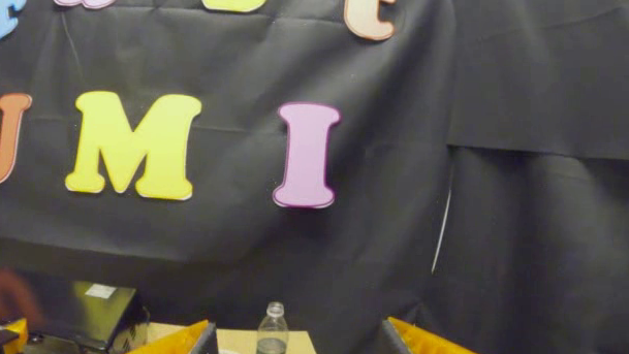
Along the viewing direction, how far away is the surface at (x=12, y=165)?
A. 15 cm
B. 30 cm
C. 8 cm
D. 60 cm
D
How much distance separates the camera from the surface at (x=410, y=184)?
A. 91 cm
B. 163 cm
A
Give me the depth of the surface at (x=355, y=329).
A. 63 cm
B. 90 cm
B
Please estimate how far the surface at (x=55, y=140) lies from the surface at (x=416, y=198).
A. 164 cm
B. 100 cm
C. 61 cm
D. 37 cm
B
Distance of the surface at (x=416, y=198) from the lens?
A. 56 cm
B. 91 cm
B
Quick one: depth of the surface at (x=238, y=61)?
A. 80 cm
B. 283 cm
C. 533 cm
D. 150 cm
A
Work out how far the surface at (x=484, y=232) is from the camera's viewpoint.
A. 301 cm
B. 190 cm
C. 76 cm
D. 120 cm
C
Give me the depth of the surface at (x=55, y=140).
A. 133 cm
B. 270 cm
C. 65 cm
D. 549 cm
C
